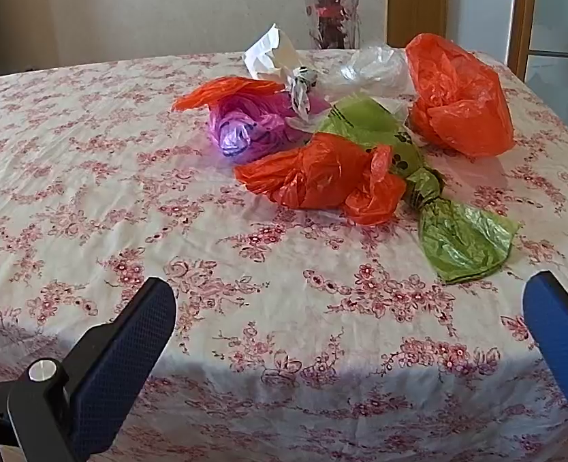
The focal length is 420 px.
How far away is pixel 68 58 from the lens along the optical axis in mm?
1147

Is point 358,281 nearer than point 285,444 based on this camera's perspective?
Yes

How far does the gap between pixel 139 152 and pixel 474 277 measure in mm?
338

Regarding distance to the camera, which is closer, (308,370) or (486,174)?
(308,370)

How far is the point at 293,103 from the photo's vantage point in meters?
0.369

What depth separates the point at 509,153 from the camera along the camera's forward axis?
36.6 cm

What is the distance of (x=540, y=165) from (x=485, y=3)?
0.835 meters

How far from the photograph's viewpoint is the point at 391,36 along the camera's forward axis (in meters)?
0.997

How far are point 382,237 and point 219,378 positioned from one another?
5.84 inches

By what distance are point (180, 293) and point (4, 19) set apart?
140.8 cm

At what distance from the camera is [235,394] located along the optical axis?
24.1cm

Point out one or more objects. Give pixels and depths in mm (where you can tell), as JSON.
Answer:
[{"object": "green bag", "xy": [455, 233], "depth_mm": 277}, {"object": "purple bag", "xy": [243, 128], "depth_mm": 350}, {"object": "glass vase", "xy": [330, 5]}, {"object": "smaller orange bag", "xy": [325, 179], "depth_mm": 294}, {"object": "bench", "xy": [79, 179], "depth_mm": 385}, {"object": "large orange bag", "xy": [458, 105], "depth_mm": 319}]

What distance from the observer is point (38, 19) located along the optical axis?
106.4 centimetres

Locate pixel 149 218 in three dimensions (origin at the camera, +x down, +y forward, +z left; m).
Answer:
(-0.007, 0.329, 0.109)

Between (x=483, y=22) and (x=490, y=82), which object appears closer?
(x=490, y=82)

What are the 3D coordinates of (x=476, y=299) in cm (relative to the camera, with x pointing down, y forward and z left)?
(4.6, 23.9, -11.6)

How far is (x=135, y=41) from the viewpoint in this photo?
1.094 meters

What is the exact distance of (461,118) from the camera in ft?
1.040
